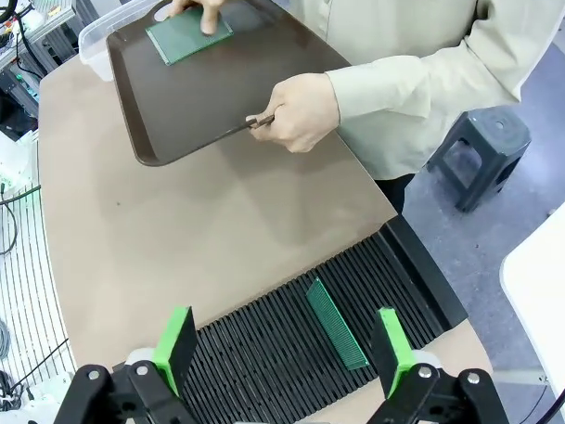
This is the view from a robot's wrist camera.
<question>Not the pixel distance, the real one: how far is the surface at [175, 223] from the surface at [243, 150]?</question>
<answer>174 millimetres</answer>
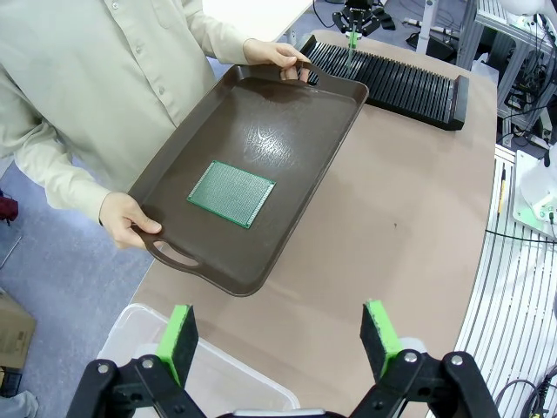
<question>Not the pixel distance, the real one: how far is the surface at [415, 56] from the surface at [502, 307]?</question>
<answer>710 millimetres</answer>
